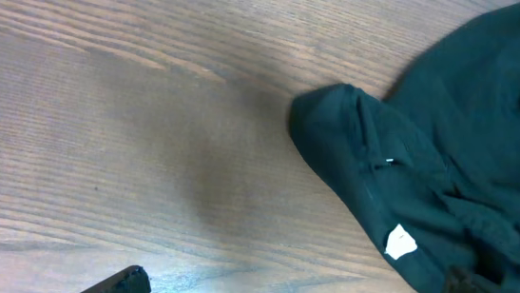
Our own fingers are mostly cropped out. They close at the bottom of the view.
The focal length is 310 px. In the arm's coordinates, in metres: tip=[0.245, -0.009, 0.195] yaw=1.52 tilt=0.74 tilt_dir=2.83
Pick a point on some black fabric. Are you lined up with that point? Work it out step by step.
Black fabric: pixel (455, 161)
Where the gripper would land, going straight down: (237, 261)
Error right in the image: about 0.244 m
Error up in the image: about 0.114 m
Image right, in the arm's axes = (cos(yaw), sin(yaw)) = (cos(1.52), sin(1.52)) = (0.051, 0.999)
Image up, in the arm's axes = (-sin(yaw), cos(yaw)) = (-0.999, 0.051)
Move = error right * image right + error up * image up = 0.244 * (0.051, 0.999) + 0.114 * (-0.999, 0.051) = (-0.101, 0.250) m
New position = tip + move = (0.245, -0.009) + (-0.101, 0.250) = (0.144, 0.241) m
Distance to move = sqrt((-0.101)^2 + 0.250^2) = 0.270 m
Lined up (within 0.02 m)? 0.270 >= 0.02, so no
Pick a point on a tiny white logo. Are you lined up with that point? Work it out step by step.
Tiny white logo: pixel (400, 245)
Where the gripper would land, going straight down: (237, 261)
Error right in the image: about 0.154 m
Error up in the image: about 0.017 m
Image right, in the arm's axes = (cos(yaw), sin(yaw)) = (cos(1.52), sin(1.52)) = (0.051, 0.999)
Image up, in the arm's axes = (-sin(yaw), cos(yaw)) = (-0.999, 0.051)
Move = error right * image right + error up * image up = 0.154 * (0.051, 0.999) + 0.017 * (-0.999, 0.051) = (-0.009, 0.155) m
New position = tip + move = (0.245, -0.009) + (-0.009, 0.155) = (0.236, 0.146) m
Distance to move = sqrt((-0.009)^2 + 0.155^2) = 0.155 m
Lined up (within 0.02 m)? 0.155 >= 0.02, so no
